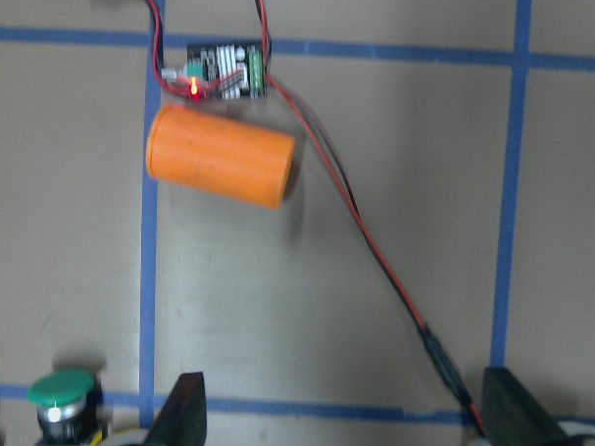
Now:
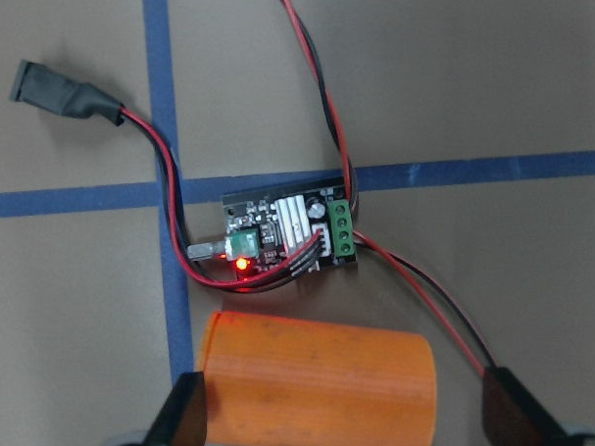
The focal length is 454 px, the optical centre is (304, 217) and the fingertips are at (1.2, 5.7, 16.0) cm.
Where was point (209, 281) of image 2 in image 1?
[170, 89]
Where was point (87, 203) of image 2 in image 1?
[106, 39]
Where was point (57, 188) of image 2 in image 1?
[88, 29]
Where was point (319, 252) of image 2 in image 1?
[239, 82]
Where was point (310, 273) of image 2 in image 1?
[236, 102]
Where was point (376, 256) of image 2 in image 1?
[278, 95]
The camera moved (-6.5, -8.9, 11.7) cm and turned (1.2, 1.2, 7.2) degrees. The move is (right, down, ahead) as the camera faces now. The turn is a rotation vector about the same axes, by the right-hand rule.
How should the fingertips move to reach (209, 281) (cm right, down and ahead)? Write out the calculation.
In image 1: (170, 89)
Lens distortion: small
With the camera's turn undone = (170, 89) rotated by (-1.2, -1.2, -7.2) degrees = (146, 117)
Parallax in y = 117 - 281 = -164 px
Pixels from centre = 117 - 217 = -100 px
Depth = (focal length * move down - pixels from centre * move ahead) / parallax = (454 * (-8.9) - (-100) * 11.7) / (-164) = (-4040.6 - (-1170)) / (-164) = -2870.6 / (-164) = 17.5 cm
Right of the camera = (x - centre x) * depth / focal length = (209 - 304) * 17.5 / 454 = -3.7 cm
Down from the camera = (y - centre y) * depth / focal length = (281 - 217) * 17.5 / 454 = 2.5 cm
From the fingertips = (right, down, depth) - fingertips = (-3.7, 2.5, 17.5) - (1.2, 5.7, 16.0) = (-4.9, -3.2, 1.5) cm
Would closing now pinch that exact spot? no
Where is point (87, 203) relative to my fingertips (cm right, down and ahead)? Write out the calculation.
In image 1: (106, 39)
Lens distortion: small
With the camera's turn undone = (106, 39) rotated by (-1.2, -1.2, -7.2) degrees = (76, 75)
Parallax in y = 75 - 203 = -128 px
Pixels from centre = 75 - 217 = -142 px
Depth = (focal length * move down - pixels from centre * move ahead) / parallax = (454 * (-8.9) - (-142) * 11.7) / (-128) = (-4040.6 - (-1661.4)) / (-128) = -2379.2 / (-128) = 18.6 cm
Right of the camera = (x - centre x) * depth / focal length = (87 - 304) * 18.6 / 454 = -8.9 cm
Down from the camera = (y - centre y) * depth / focal length = (203 - 217) * 18.6 / 454 = -0.6 cm
From the fingertips = (right, down, depth) - fingertips = (-8.9, -0.6, 18.6) - (1.2, 5.7, 16.0) = (-10.1, -6.3, 2.6) cm
Would closing now pinch that exact spot? no
